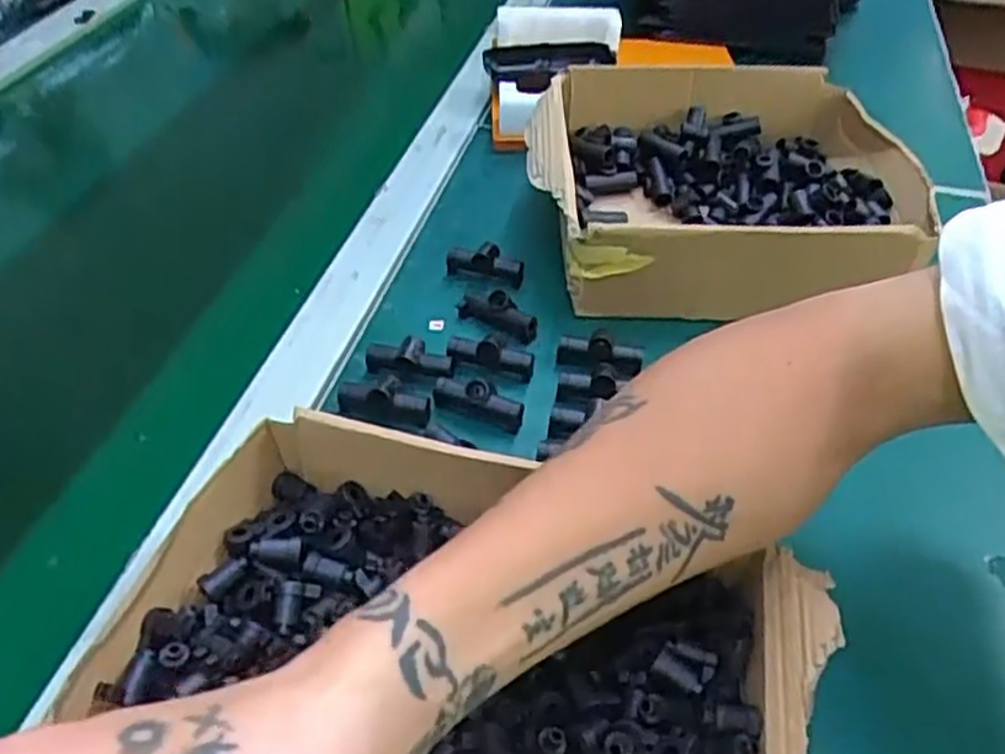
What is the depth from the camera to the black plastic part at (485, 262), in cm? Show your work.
Opposite edges: (447, 254), (524, 269)
Physical size across the line of sight ~ 5.1 cm
Size in pixels = sqrt((524 - 447)**2 + (269 - 254)**2) = 78 px
Focal length ~ 820 px
Distance = focal length * physical size / size in pixels = 820 * 5.1 / 78 = 53.6 cm
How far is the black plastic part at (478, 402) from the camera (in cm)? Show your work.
Opposite edges: (435, 383), (523, 417)
Physical size across the line of sight ~ 5.1 cm
Size in pixels = sqrt((523 - 435)**2 + (417 - 383)**2) = 94 px
Distance = focal length * physical size / size in pixels = 820 * 5.1 / 94 = 44.5 cm
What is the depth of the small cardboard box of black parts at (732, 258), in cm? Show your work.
Opposite edges: (532, 186), (932, 186)
Physical size across the line of sight ~ 26.9 cm
Size in pixels = 932 - 532 = 400 px
Distance = focal length * physical size / size in pixels = 820 * 26.9 / 400 = 55.1 cm
